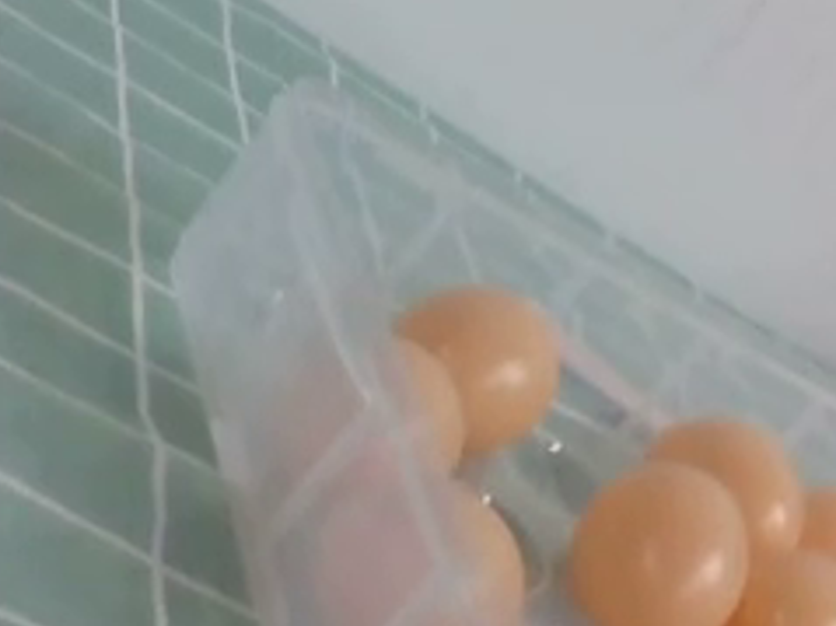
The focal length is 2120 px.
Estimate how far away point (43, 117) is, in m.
0.545
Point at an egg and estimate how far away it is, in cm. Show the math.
Position in the image: (662, 554)
Edges: (595, 623), (726, 492)
Size in pixels = √((726 − 595)² + (623 − 492)²) = 185 px
Actual size ≈ 4.3 cm
Distance = focal length × actual size ÷ size in pixels = 2120 × 4.3 ÷ 185 = 49.3 cm
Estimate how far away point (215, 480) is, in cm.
44.6
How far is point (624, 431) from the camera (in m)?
0.589
